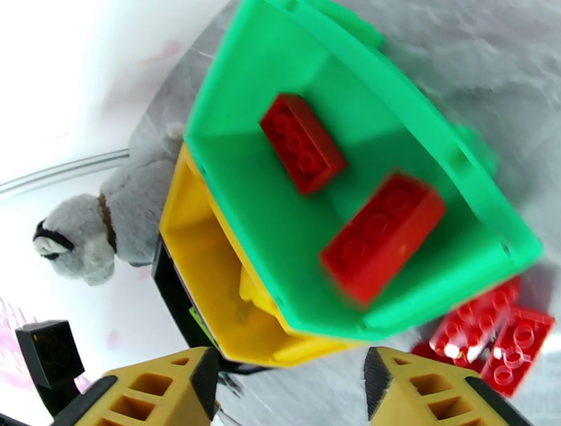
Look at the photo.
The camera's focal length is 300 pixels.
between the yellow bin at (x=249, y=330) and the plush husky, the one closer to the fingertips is the yellow bin.
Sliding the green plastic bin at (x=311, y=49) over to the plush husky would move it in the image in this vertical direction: down.
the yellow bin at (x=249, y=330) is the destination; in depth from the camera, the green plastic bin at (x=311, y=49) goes farther
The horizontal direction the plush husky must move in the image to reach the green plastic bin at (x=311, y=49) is right.
